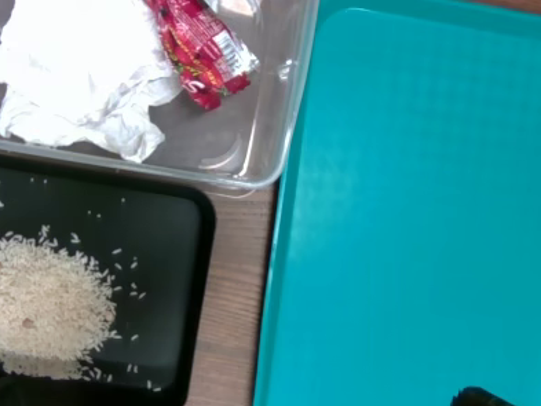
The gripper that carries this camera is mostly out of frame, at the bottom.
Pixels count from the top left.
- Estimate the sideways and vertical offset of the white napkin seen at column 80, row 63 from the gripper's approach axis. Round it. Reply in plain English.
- It's 12 centimetres to the left and 5 centimetres up in the gripper's frame.
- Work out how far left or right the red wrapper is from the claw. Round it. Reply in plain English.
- It comes to 2 centimetres to the left.
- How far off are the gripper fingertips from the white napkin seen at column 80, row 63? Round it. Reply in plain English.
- It measures 31 centimetres.
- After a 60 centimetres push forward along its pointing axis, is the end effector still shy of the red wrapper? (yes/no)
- No.
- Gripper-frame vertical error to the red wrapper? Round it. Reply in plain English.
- Offset is 5 centimetres up.
